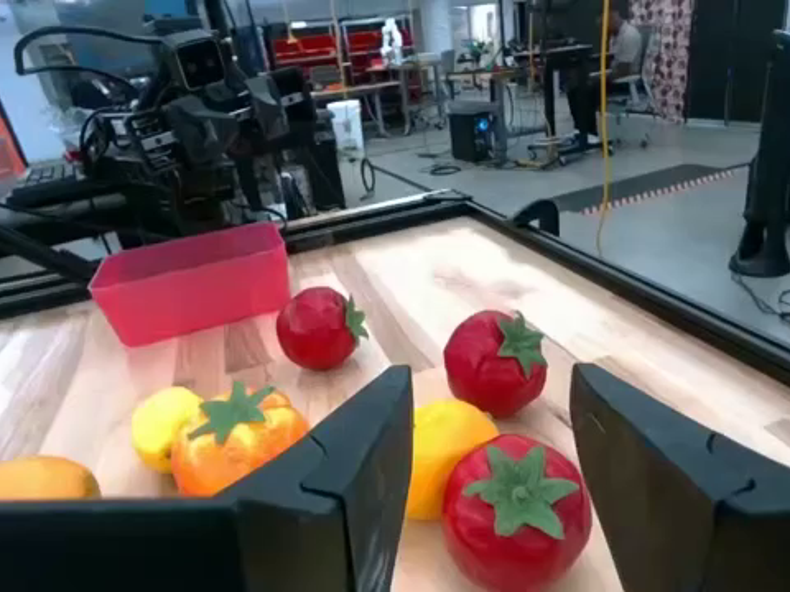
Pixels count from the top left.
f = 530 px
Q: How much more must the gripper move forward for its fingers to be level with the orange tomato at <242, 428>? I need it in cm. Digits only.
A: 14.3
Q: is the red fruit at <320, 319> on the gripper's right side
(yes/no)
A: No
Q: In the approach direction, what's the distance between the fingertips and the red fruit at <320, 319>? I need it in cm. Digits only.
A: 28.4
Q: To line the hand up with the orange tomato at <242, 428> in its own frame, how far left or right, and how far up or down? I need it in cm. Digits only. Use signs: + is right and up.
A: (-11.5, -10.6)
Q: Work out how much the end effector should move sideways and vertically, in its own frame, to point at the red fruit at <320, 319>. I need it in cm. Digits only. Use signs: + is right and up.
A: (-10.4, -10.2)
